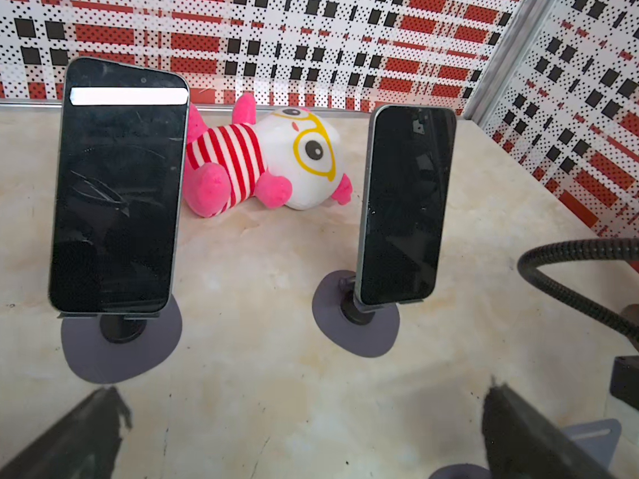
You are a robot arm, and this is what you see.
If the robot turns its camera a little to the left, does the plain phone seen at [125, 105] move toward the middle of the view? yes
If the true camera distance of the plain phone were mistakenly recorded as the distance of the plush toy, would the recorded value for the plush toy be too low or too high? too low
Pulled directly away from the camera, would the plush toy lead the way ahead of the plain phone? yes
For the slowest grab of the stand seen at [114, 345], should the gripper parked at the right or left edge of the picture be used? right
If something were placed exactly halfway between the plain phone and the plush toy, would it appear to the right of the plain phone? yes
